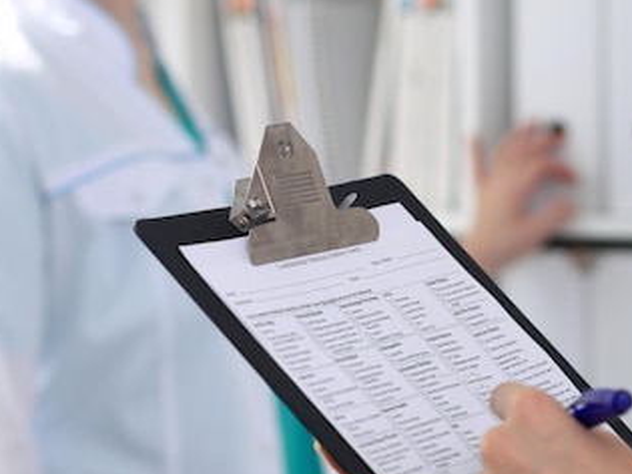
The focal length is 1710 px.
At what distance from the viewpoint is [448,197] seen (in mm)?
2309

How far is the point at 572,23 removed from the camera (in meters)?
2.19

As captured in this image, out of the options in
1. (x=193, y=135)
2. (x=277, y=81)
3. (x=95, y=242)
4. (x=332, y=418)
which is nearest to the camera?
(x=332, y=418)

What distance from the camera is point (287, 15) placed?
2.40 meters

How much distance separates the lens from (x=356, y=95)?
247 cm

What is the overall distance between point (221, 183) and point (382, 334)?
995 mm

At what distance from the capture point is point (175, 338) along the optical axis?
1677 millimetres

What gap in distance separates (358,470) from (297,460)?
1.07 metres

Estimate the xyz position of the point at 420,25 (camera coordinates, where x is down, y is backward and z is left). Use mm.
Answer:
(-284, -2310, -140)

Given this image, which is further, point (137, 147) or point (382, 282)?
point (137, 147)

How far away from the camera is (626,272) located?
7.26 ft

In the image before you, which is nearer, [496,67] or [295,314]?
[295,314]

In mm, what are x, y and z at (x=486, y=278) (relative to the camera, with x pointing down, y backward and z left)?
(22, -923, -92)

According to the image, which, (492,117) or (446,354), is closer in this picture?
(446,354)

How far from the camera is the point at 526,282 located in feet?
7.47

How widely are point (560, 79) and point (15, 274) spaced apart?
89 centimetres

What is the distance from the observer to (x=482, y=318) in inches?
35.6

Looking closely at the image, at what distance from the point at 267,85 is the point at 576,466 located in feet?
5.33

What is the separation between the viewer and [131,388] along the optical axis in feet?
5.45

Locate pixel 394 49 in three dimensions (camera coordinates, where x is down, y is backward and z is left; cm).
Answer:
(-26, -234, -11)

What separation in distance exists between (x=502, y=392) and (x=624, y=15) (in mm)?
1407

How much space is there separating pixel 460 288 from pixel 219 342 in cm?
82

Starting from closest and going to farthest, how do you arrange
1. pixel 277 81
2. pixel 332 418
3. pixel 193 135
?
1. pixel 332 418
2. pixel 193 135
3. pixel 277 81
